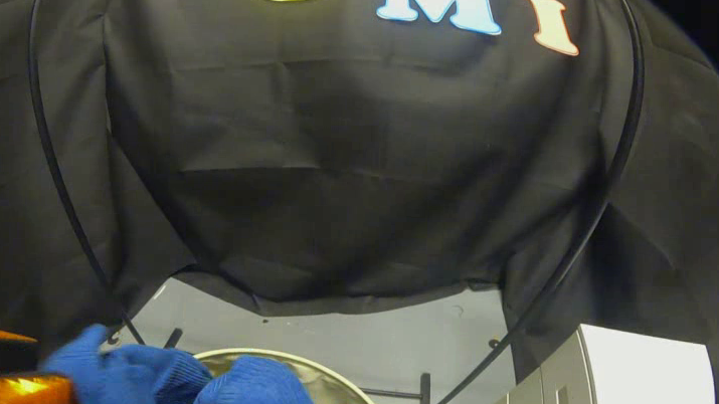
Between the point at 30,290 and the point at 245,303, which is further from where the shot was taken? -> point at 245,303
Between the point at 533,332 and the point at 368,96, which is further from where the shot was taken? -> point at 533,332
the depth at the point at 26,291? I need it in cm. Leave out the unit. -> 53.0
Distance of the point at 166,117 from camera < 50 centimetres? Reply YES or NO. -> NO.
